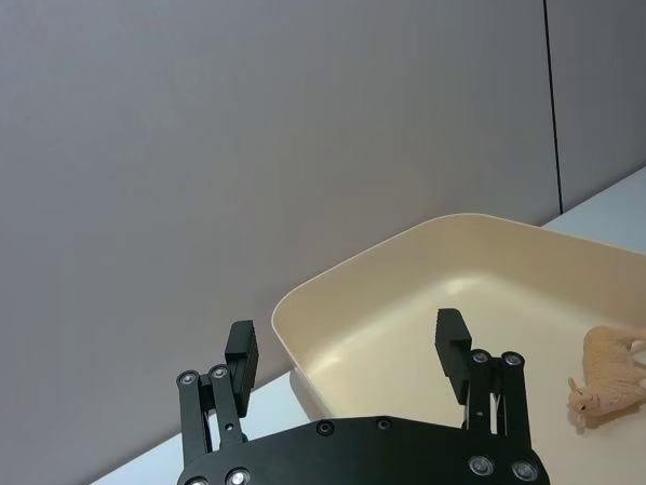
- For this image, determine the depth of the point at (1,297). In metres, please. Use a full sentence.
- The camera is separated from the point at (1,297) by 0.288 m.
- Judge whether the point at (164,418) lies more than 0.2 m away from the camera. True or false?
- true
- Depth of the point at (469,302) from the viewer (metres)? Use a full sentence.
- The distance between the lens and the point at (469,302) is 0.418 m.
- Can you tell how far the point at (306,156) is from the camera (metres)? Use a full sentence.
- The z-distance from the camera to the point at (306,156) is 0.371 m.
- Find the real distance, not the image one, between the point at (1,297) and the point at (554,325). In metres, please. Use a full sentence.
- Going straight from the point at (1,297) to the point at (554,325) covers 0.431 m.
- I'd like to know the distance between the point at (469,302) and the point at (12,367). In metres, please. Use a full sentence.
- The point at (469,302) and the point at (12,367) are 0.387 m apart.
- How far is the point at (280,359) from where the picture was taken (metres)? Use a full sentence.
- Measured from the camera, the point at (280,359) is 0.404 m away.
